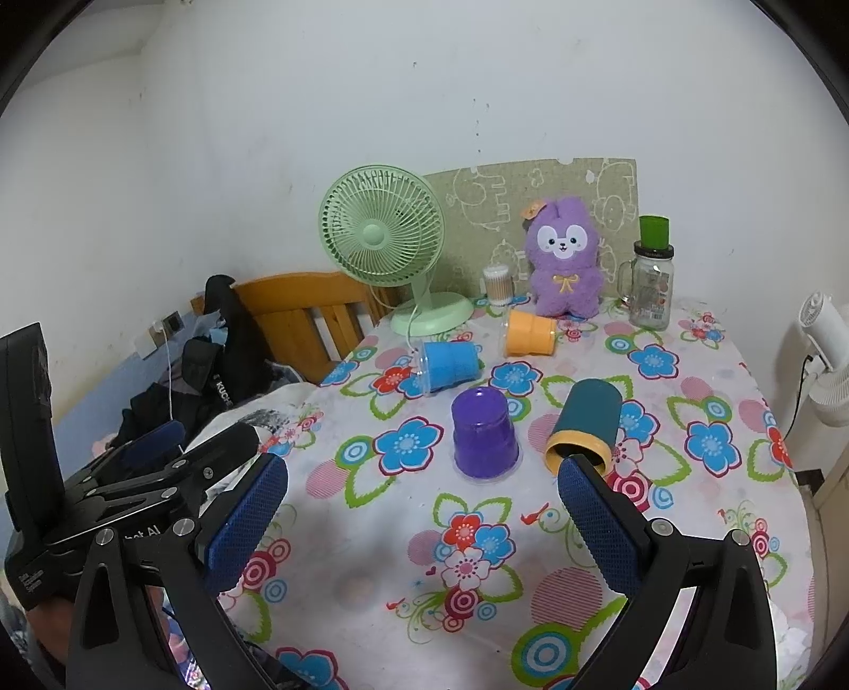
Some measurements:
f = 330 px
* **closer to viewer the purple cup located at (484, 434) vs the blue cup located at (446, 365):** purple cup
* **distance the green lid located at (652, 226) to the purple cup located at (484, 434) (cm):** 41.4
* **straight-line distance the purple plush toy located at (561, 245) to the blue cup located at (446, 365) (cm):** 30.5
* **the purple cup located at (484, 434) span across (cm):** 5.8
* **straight-line distance the green desk fan located at (381, 224) to the orange cup located at (529, 334) (cm):** 28.0
